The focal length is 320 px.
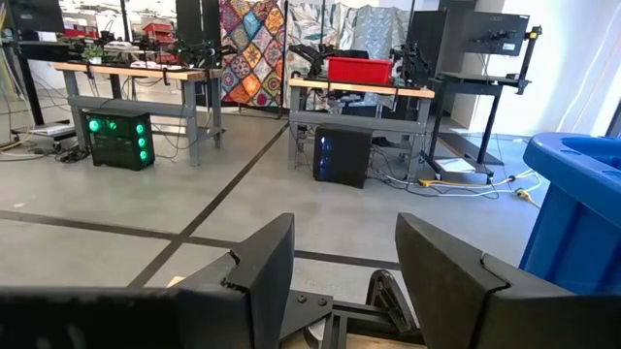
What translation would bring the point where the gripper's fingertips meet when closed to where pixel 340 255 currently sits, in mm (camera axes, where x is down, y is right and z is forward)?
(428, 143, 1696)

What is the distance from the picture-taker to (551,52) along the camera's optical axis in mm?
3697

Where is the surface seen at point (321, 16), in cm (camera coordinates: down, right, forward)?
(-238.0, 12.1, 461.8)

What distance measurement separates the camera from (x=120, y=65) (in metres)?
2.606

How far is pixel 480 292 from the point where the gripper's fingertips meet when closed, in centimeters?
5.4

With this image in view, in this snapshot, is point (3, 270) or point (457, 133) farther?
point (457, 133)

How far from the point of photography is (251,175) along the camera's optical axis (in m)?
2.795

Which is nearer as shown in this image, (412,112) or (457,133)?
(412,112)

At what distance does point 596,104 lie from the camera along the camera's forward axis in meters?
3.540

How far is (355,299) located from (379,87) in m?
1.753

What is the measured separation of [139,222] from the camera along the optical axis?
1.944m

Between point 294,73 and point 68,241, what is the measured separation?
218.0cm

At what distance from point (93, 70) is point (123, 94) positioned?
0.785 meters

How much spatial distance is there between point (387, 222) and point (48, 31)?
132.35 inches

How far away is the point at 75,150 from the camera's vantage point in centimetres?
275.6

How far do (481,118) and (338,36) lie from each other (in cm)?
256.5

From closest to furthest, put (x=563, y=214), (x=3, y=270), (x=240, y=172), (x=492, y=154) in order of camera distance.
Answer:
(x=563, y=214) → (x=3, y=270) → (x=240, y=172) → (x=492, y=154)

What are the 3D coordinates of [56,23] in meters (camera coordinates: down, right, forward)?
(-1.369, -2.281, 2.758)

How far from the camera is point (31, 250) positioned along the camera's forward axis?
1625 mm

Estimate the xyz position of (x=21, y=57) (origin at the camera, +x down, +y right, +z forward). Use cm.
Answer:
(-108.1, -262.4, 279.8)

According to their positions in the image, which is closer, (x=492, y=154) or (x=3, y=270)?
(x=3, y=270)

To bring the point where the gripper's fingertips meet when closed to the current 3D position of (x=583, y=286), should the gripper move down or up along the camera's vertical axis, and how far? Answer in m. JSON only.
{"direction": "down", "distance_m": 0.066}

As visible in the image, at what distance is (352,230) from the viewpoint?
2079mm

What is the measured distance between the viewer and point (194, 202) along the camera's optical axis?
7.406ft

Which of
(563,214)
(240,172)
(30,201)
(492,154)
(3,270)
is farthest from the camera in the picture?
(492,154)

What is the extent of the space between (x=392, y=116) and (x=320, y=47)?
971mm

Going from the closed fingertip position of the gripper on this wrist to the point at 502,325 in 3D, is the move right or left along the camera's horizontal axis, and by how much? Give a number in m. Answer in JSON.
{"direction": "right", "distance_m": 0.023}
